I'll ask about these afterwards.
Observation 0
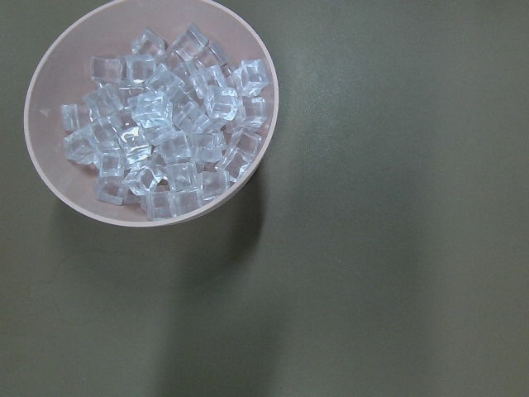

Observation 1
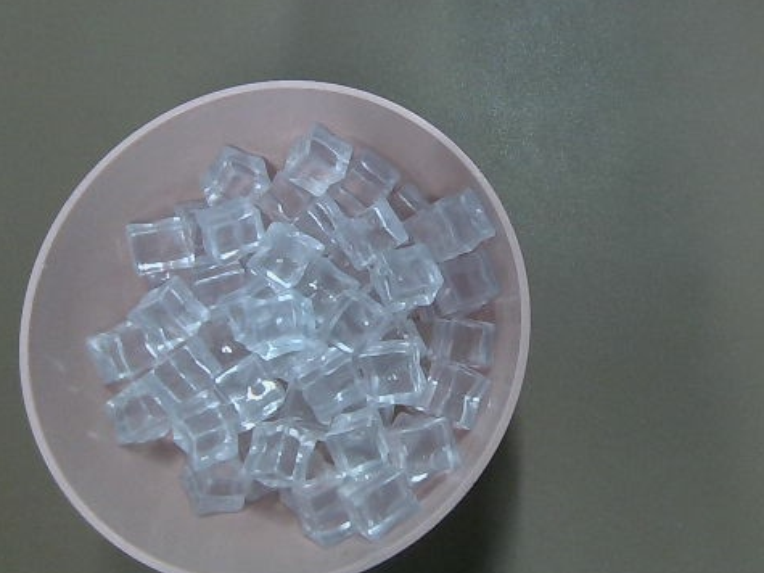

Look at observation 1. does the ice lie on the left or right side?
Left.

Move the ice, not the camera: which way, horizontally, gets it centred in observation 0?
Right.

